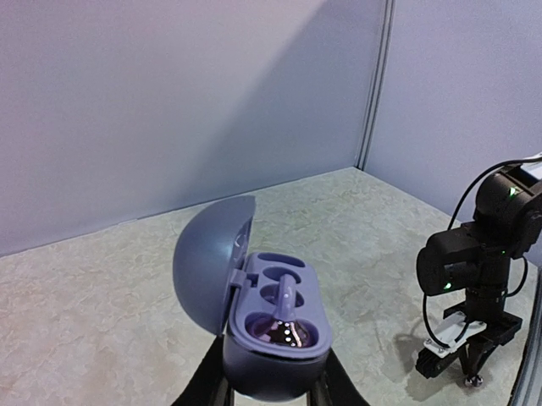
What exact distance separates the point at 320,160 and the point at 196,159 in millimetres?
420

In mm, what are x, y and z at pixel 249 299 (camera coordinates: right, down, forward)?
(-5, 27, 75)

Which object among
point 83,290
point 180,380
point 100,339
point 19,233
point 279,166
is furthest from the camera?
point 279,166

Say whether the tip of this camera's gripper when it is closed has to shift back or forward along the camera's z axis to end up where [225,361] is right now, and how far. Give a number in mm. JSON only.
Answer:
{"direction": "back", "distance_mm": 24}

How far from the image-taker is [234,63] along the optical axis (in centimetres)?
57.2

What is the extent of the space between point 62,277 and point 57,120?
0.273m

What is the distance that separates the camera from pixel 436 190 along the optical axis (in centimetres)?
81.9

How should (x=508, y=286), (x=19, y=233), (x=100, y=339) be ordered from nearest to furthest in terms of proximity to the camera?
(x=100, y=339) → (x=19, y=233) → (x=508, y=286)

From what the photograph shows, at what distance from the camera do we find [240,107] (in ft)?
2.076

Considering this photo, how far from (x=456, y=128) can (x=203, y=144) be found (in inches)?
28.19

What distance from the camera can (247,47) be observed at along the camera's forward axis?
1.877 feet

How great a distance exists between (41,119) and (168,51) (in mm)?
268

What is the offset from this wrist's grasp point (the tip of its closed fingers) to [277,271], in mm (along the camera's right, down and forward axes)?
(3, -27, 7)

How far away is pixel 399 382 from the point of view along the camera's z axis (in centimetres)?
29.9

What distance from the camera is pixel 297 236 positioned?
1.913ft

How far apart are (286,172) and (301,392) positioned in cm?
76.5

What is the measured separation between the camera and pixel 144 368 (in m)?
0.291

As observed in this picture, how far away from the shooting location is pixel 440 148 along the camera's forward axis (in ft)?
2.549

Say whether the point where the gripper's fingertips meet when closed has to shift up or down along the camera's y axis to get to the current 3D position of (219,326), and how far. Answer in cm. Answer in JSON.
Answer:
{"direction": "up", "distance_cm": 2.1}

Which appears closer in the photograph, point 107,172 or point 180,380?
point 180,380

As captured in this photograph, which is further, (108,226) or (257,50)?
(257,50)

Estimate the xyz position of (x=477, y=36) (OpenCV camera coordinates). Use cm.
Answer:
(59.2, -46.2, 57.9)

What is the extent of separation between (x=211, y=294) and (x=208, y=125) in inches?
22.57

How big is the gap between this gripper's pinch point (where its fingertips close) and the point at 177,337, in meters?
0.307

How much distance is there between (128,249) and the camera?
48.2 centimetres

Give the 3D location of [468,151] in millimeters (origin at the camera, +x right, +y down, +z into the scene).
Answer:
(589, -140, 702)
